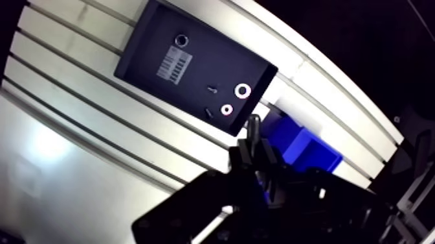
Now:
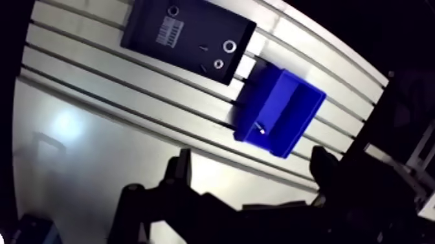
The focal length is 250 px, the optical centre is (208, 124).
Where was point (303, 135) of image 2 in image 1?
hidden
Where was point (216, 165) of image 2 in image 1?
hidden
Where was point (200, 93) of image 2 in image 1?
[201, 139]
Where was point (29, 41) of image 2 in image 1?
[13, 51]
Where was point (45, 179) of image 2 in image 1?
[20, 201]
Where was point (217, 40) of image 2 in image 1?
[229, 82]
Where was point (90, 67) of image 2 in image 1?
[78, 91]
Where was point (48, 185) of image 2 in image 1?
[23, 208]
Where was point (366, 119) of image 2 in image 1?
[374, 177]
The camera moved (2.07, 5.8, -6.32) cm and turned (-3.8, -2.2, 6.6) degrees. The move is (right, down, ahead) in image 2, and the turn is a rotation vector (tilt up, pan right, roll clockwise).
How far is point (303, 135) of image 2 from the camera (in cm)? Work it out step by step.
Match in image 1: hidden, so can't triangulate
Estimated depth ~ 54.4 cm
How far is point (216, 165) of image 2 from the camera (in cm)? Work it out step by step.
Match in image 1: hidden, so can't triangulate
Estimated depth ~ 54.3 cm
